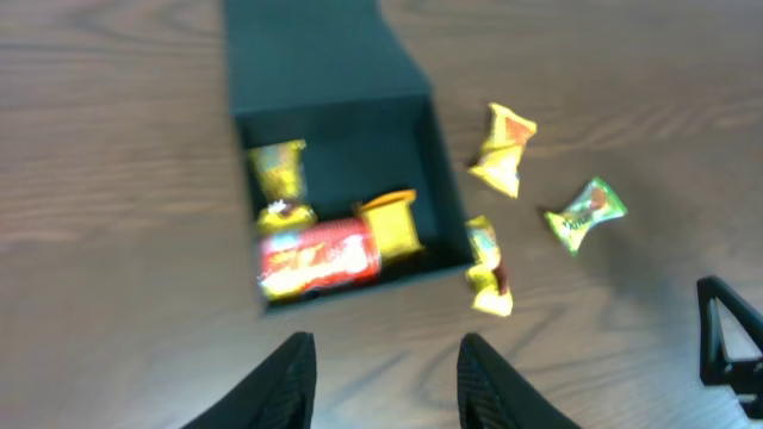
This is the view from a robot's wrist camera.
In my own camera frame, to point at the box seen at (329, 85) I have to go up.
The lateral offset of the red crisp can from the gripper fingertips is 2.1 inches left.
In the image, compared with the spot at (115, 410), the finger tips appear higher.
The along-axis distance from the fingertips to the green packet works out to 13.6 inches.
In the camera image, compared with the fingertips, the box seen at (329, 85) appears higher.
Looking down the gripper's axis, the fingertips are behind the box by 12.9 inches.
